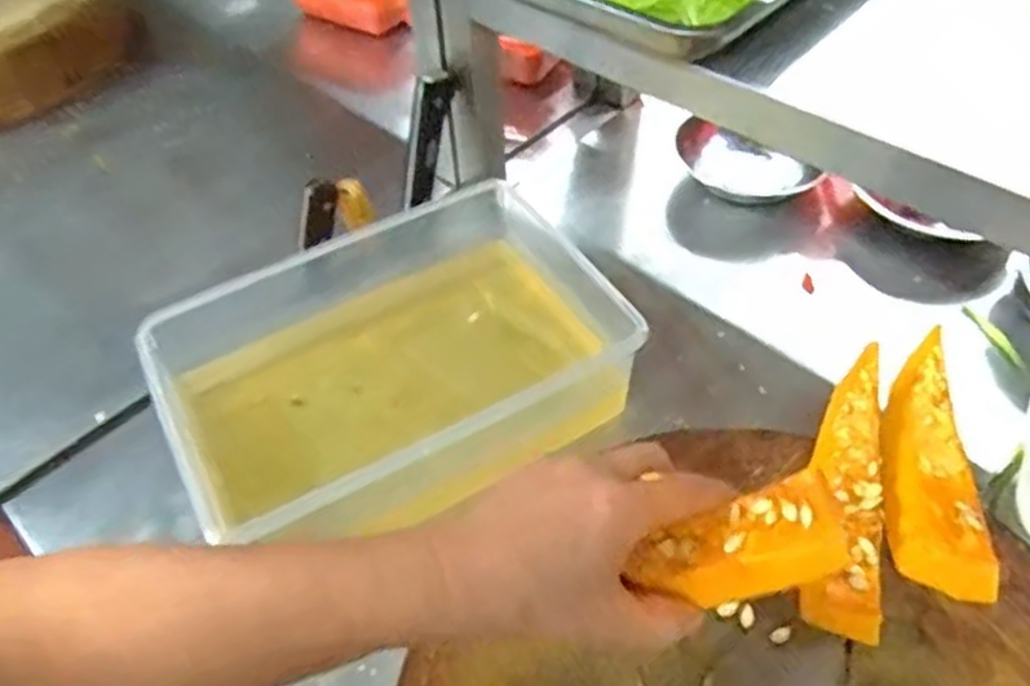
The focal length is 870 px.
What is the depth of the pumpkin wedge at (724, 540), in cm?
39.1
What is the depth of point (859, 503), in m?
0.496
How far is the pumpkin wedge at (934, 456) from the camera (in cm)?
53.0
